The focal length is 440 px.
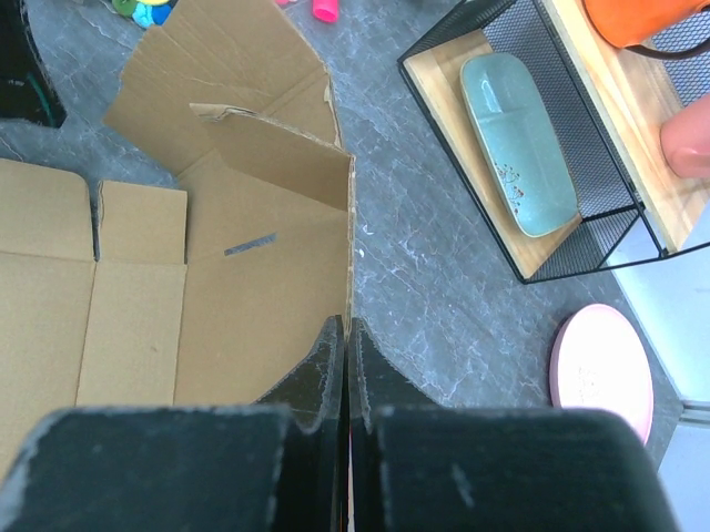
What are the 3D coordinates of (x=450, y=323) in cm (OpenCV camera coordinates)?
(10.2, 5.9, 45.4)

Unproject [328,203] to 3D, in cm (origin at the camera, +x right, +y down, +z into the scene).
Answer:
(-1.1, -2.9, 19.7)

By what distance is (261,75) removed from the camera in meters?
0.206

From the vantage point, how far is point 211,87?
22.3cm

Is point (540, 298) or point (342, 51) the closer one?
point (342, 51)

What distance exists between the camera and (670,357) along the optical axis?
26.39 inches

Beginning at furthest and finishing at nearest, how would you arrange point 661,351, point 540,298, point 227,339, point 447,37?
1. point 661,351
2. point 540,298
3. point 447,37
4. point 227,339

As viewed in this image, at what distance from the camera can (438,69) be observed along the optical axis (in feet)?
1.608

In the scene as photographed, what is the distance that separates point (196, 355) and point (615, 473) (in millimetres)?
283

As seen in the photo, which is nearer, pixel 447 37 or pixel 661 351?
pixel 447 37

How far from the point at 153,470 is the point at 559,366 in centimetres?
53.9

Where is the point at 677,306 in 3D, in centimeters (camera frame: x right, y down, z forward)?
(47.2, 5.7, 62.4)

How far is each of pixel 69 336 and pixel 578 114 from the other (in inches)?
22.61

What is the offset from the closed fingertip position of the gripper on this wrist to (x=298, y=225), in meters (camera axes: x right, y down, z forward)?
(-0.024, -0.041, 0.062)

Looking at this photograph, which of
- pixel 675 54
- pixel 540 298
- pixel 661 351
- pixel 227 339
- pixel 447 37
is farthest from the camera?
pixel 661 351

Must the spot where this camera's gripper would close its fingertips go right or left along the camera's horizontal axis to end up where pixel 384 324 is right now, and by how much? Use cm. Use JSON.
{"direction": "right", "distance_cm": 3.2}

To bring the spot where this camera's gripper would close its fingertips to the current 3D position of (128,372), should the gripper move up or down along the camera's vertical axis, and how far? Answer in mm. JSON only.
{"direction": "down", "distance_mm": 50}

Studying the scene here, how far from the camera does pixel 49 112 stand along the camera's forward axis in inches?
9.86

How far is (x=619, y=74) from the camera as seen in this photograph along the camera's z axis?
15.16 inches

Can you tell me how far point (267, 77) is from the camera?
20.5 cm

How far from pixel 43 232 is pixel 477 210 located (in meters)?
0.414

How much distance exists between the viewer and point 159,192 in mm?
306

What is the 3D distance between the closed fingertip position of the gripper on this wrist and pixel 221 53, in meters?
0.147

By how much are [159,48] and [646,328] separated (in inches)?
28.94

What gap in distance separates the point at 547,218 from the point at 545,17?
22.7 cm

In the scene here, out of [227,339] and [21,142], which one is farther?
[21,142]

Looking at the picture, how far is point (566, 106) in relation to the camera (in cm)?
53.1
